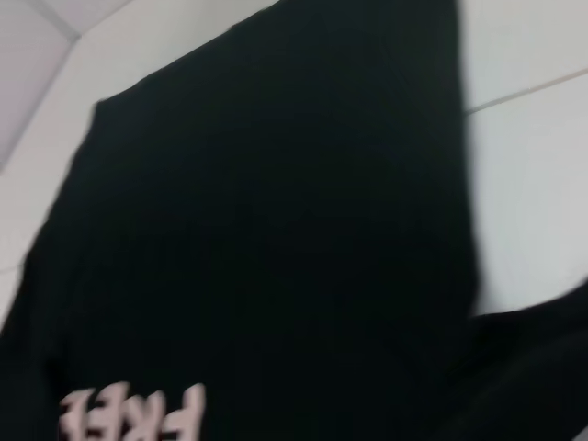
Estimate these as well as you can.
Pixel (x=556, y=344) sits 0.251 meters from the camera.
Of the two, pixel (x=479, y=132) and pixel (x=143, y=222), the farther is pixel (x=143, y=222).
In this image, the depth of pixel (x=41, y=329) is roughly 0.535 meters.
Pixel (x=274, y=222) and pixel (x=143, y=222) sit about 0.177 meters from each other.
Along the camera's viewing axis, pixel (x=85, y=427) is 0.413 meters out.
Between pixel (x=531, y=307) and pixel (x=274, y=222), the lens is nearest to pixel (x=531, y=307).
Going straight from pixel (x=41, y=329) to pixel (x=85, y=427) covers 0.159 meters.
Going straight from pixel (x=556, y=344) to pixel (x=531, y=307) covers 0.023 meters.
